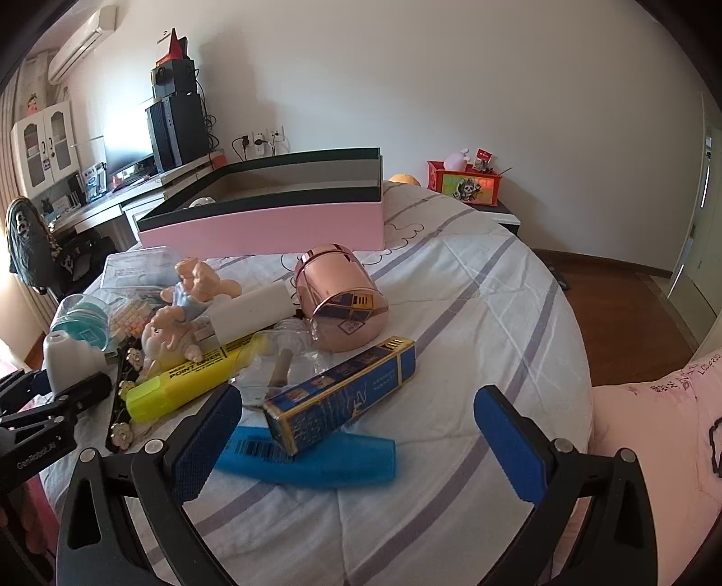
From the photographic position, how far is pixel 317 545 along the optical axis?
0.259 ft

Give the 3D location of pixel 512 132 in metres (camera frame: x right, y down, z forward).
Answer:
(0.834, -0.938, 1.084)

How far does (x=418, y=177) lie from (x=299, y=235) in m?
1.303

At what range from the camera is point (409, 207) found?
12.61 inches

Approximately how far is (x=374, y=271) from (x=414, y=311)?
54 millimetres

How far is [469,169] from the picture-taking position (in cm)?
114.3

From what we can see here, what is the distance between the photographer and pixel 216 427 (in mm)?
82

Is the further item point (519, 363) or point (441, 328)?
point (441, 328)

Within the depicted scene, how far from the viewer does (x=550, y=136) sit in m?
1.039

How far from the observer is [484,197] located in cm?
115.2

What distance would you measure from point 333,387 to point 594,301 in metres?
1.813

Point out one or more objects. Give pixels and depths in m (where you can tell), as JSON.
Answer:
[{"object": "blue highlighter", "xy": [316, 460], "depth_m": 0.098}, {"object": "glass bottle", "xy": [280, 361]}, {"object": "rose-gold jar", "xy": [339, 302], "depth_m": 0.143}]

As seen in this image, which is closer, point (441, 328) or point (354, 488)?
point (354, 488)

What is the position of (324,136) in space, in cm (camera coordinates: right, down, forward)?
(-15.8, -87.3, 120.7)

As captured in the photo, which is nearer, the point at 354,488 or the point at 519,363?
the point at 354,488

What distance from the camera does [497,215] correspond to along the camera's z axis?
108.5 cm

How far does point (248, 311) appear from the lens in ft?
0.504

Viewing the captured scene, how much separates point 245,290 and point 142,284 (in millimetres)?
91
